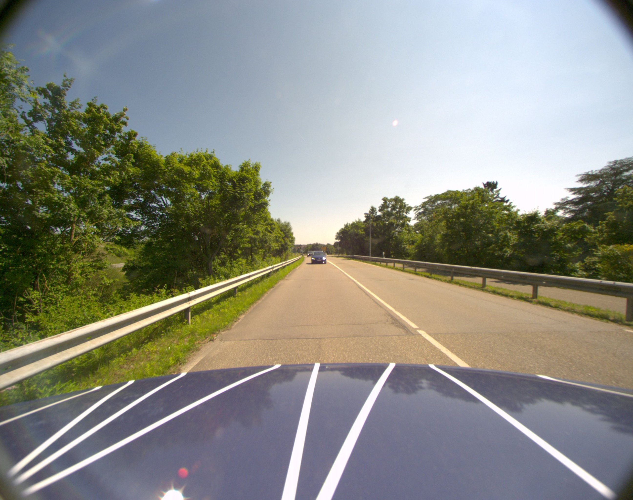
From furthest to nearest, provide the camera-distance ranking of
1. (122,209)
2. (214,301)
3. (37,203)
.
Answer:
(122,209) → (37,203) → (214,301)

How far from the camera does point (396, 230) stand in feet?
117

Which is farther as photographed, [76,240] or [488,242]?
[488,242]

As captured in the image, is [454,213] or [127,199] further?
[454,213]

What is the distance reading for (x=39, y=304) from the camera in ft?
21.0

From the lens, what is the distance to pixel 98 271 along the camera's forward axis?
24.5 ft

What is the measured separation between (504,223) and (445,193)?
59.4 metres

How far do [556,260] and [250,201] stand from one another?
722 inches

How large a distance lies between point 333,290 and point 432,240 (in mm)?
18403

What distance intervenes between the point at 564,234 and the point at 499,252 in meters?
2.95

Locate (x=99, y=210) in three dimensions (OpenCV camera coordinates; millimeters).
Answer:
(-6543, -1257, 6663)

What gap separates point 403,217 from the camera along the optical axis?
37.1m

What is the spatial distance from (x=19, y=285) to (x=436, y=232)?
26.9 meters

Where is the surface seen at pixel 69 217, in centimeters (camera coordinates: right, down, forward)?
(-631, -89, 564)

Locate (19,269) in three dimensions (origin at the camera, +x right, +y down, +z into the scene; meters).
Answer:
(-8.22, 0.48, 6.12)

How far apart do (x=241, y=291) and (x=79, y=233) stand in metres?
5.43

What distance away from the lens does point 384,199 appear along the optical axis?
4034 cm

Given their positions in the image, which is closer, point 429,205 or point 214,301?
point 214,301

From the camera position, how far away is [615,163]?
41184 millimetres

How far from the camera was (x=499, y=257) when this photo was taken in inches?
552

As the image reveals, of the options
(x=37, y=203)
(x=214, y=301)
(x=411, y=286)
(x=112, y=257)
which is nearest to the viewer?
(x=214, y=301)

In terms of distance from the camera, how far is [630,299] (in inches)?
172

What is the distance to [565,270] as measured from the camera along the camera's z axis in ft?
37.4
